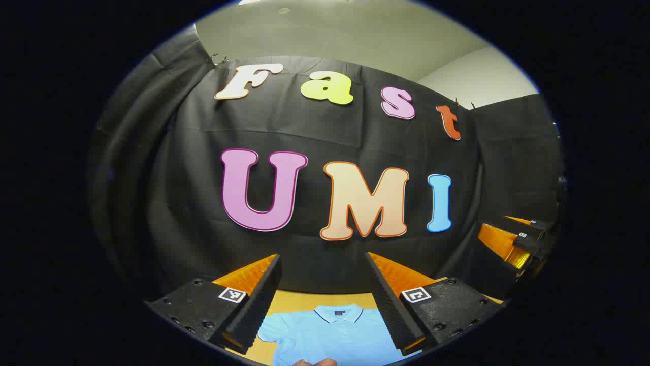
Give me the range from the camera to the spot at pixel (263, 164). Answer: ~0.521 m
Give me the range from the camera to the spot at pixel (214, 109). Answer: ~0.530 m
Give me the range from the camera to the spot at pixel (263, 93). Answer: ~0.592 m
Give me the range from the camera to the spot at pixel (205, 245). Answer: ~0.464 m
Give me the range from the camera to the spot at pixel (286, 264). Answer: ~0.497 m
